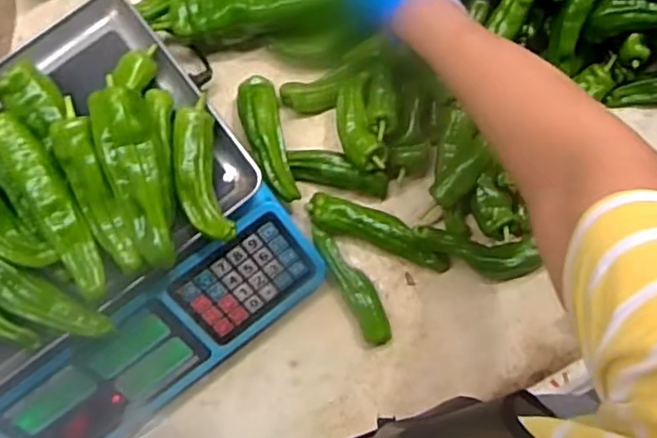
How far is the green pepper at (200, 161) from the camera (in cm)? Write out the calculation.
Endpoints: (185, 106), (211, 240)
Physical size ≈ 11.7 cm
Size in pixels = √((211 - 185)² + (240 - 106)²) = 136 px
Focal length ≈ 620 px
Depth = focal length · physical size / size in pixels = 620 · 11.7 / 136 = 53.3 cm
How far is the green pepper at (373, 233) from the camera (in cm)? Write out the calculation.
Endpoints: (307, 208), (449, 256)
Physical size ≈ 15.4 cm
Size in pixels = √((449 - 307)² + (256 - 208)²) = 150 px
Depth = focal length · physical size / size in pixels = 620 · 15.4 / 150 = 63.7 cm
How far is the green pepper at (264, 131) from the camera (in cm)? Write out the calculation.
Endpoints: (256, 75), (285, 201)
Physical size ≈ 13.2 cm
Size in pixels = √((285 - 256)² + (201 - 75)²) = 129 px
Depth = focal length · physical size / size in pixels = 620 · 13.2 / 129 = 63.4 cm
